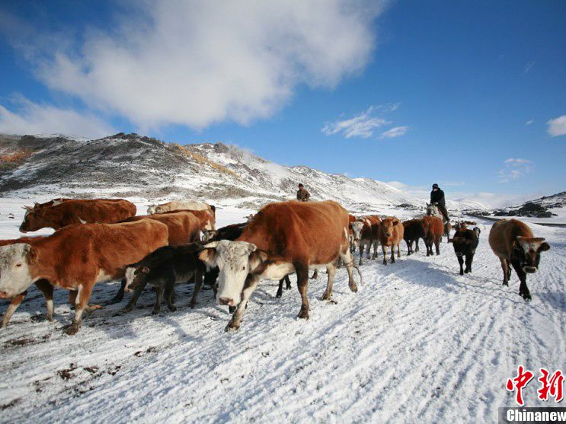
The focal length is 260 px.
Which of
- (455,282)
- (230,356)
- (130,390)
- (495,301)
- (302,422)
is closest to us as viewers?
(302,422)

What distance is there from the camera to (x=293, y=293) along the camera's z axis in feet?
21.9

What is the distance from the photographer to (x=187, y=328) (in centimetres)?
472

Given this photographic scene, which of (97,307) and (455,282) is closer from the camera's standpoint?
(97,307)

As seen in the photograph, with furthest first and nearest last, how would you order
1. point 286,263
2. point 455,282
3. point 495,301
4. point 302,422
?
point 455,282 → point 495,301 → point 286,263 → point 302,422

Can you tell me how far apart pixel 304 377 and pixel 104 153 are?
239 feet

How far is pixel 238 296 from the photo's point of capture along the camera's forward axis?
148 inches

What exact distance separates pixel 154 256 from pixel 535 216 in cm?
6625

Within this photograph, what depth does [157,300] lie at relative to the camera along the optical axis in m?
5.45

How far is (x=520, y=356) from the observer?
358 centimetres

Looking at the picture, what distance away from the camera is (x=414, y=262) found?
1037 centimetres

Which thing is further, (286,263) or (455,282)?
(455,282)

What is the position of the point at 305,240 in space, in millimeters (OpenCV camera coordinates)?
(411, 545, 4931)

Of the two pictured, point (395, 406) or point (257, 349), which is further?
point (257, 349)

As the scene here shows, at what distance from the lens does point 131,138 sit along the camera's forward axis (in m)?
74.1

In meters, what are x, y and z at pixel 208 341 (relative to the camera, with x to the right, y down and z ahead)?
(-1.18, 2.05, 4.19)

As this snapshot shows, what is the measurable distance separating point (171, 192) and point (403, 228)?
3856cm

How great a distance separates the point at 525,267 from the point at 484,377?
13.1 feet

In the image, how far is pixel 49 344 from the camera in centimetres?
418

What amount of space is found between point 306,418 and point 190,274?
14.3 ft

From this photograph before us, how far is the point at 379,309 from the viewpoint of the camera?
5267mm

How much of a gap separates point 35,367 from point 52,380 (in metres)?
0.48

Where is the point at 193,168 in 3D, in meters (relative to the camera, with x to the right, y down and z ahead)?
(-20.93, -10.03, 61.79)
